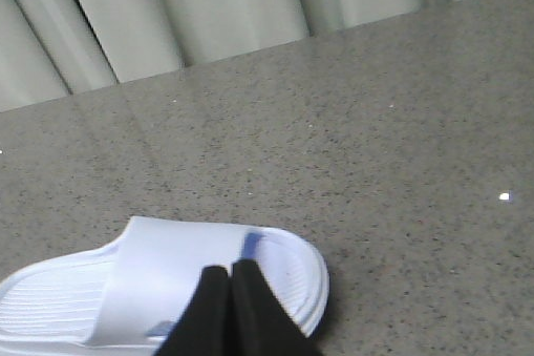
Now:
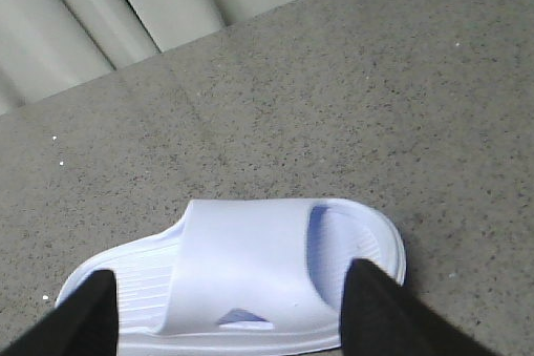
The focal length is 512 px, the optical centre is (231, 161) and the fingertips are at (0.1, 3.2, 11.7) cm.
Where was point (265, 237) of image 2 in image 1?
[200, 255]
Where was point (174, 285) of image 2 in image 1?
[105, 298]
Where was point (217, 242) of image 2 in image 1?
[153, 256]
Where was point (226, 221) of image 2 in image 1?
[164, 237]
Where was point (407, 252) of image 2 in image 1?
[331, 283]
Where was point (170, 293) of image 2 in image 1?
[101, 307]
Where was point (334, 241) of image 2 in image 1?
[265, 266]
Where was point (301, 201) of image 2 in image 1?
[238, 226]
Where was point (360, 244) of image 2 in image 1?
[289, 270]
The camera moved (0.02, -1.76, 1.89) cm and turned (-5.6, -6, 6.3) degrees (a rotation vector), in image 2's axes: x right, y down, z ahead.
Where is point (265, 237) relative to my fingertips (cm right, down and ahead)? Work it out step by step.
Same point in image 1: (200, 255)
Lens distortion: small
Corrected for the turn = (200, 255) rotated by (5.6, 6, -6.3) degrees = (261, 204)
Disparity in y = 204 − 237 = -33 px
Pixels from centre = 204 − 161 = 43 px
Depth = (focal length × move down − pixels from centre × move ahead) / disparity = (512 × (-1.76) − 43 × 1.89) / (-33) = (-901.12 − 81.27) / (-33) = -982.39 / (-33) = 29.8 cm
Right of the camera = (x − centre x) × depth / focal length = (265 − 231) × 29.8 / 512 = 2.0 cm
Down from the camera = (y − centre y) × depth / focal length = (237 − 161) × 29.8 / 512 = 4.4 cm
Offset = (right, down, depth) − fingertips = (2.0, 4.4, 29.8) − (0.1, 3.2, 11.7) = (1.9, 1.2, 18.1) cm
Between the fingers? no
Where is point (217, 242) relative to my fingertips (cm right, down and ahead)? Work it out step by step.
Same point in image 1: (153, 256)
Lens distortion: small
Corrected for the turn = (153, 256) rotated by (5.6, 6, -6.3) degrees = (216, 209)
Disparity in y = 209 − 242 = -33 px
Pixels from centre = 209 − 161 = 48 px
Depth = (focal length × move down − pixels from centre × move ahead) / disparity = (512 × (-1.76) − 48 × 1.89) / (-33) = (-901.12 − 90.72) / (-33) = -991.84 / (-33) = 30.1 cm
Right of the camera = (x − centre x) × depth / focal length = (217 − 231) × 30.1 / 512 = -0.8 cm
Down from the camera = (y − centre y) × depth / focal length = (242 − 161) × 30.1 / 512 = 4.8 cm
Offset = (right, down, depth) − fingertips = (-0.8, 4.8, 30.1) − (0.1, 3.2, 11.7) = (-0.9, 1.6, 18.4) cm
Between the fingers? no
